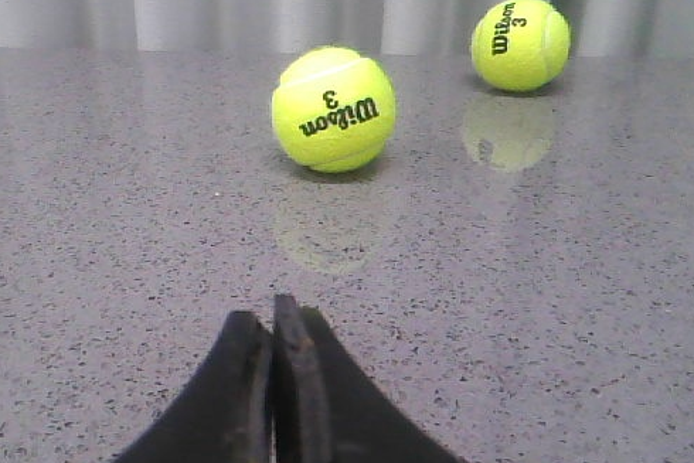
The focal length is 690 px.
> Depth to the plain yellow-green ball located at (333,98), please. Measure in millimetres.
352 millimetres
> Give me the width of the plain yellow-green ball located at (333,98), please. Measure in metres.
0.07 metres
